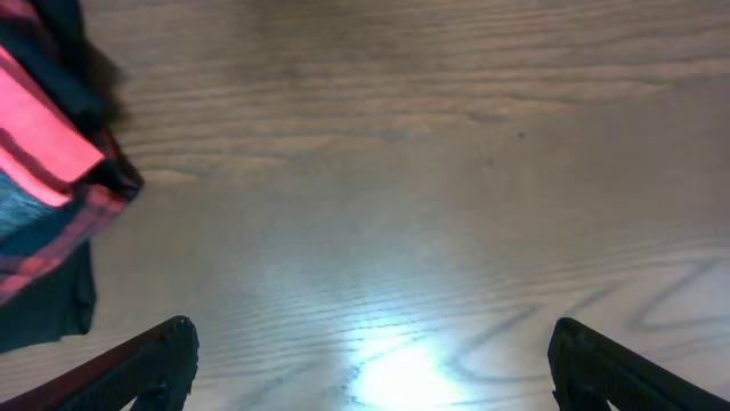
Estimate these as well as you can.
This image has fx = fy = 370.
How far would my fingertips travel in a straight line to get to the black fabric at (x=47, y=313)?
A: 31.8 centimetres B: 69.5 centimetres
A
